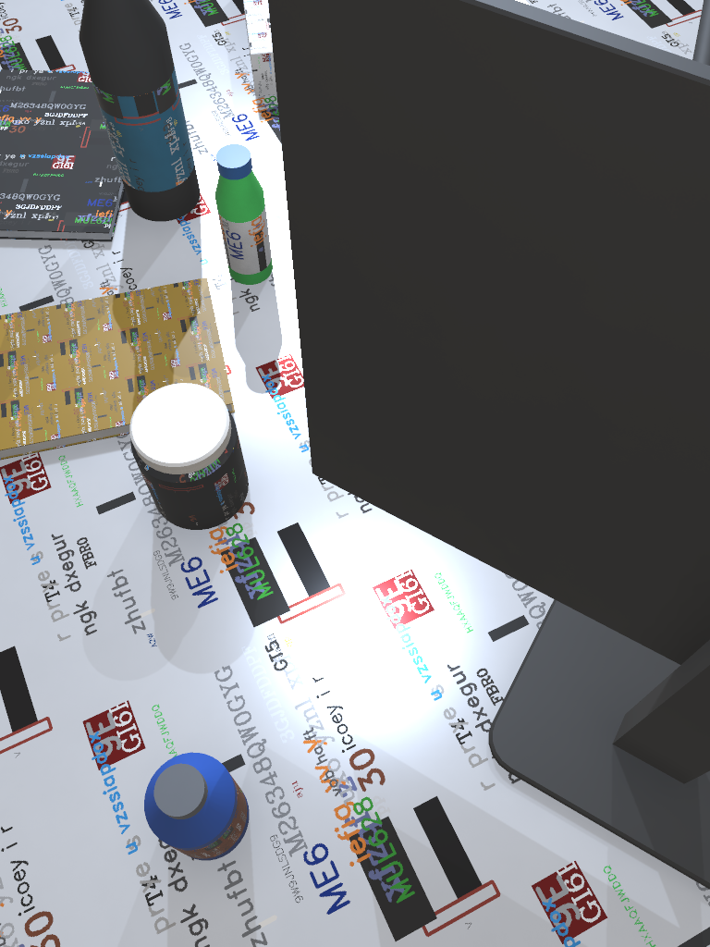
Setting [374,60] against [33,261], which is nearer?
[374,60]

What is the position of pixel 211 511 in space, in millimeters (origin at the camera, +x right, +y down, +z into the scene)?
(-116, 31, 696)

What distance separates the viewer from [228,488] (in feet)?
2.254

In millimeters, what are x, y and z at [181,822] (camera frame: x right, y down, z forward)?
(-105, 211, 519)

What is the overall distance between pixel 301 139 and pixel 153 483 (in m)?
0.371

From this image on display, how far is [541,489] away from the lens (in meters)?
0.459

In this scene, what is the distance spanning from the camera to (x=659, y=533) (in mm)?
433

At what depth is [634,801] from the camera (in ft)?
2.004

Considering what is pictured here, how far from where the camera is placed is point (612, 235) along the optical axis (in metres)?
0.303

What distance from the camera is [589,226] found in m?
0.305

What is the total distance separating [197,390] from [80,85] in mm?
532

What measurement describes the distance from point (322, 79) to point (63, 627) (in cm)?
50.5

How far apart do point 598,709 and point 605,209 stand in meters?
0.448

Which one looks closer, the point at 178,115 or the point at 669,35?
the point at 178,115

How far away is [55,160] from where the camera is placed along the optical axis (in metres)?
0.924

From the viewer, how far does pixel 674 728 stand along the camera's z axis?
547 mm

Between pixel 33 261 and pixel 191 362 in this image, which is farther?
pixel 33 261
